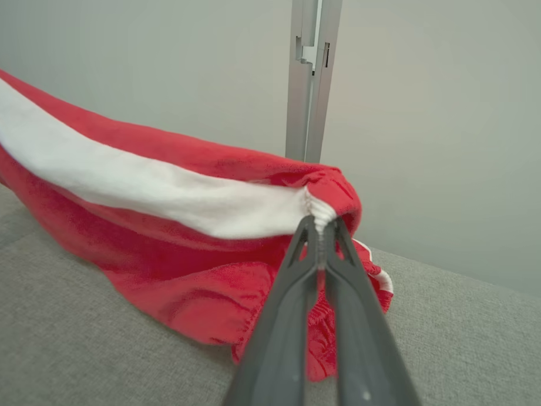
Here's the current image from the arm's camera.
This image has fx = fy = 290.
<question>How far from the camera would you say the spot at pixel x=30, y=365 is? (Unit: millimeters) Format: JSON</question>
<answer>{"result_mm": 175}</answer>
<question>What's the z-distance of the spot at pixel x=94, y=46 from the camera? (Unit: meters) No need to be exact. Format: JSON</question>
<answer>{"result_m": 0.65}</answer>
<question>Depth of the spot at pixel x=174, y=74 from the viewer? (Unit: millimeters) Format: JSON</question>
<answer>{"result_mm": 595}</answer>
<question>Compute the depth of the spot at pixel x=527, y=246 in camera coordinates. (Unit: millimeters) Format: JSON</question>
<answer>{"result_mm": 436}</answer>
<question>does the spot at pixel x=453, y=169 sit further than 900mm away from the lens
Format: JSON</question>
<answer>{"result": false}</answer>
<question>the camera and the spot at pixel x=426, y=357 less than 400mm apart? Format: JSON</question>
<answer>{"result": true}</answer>
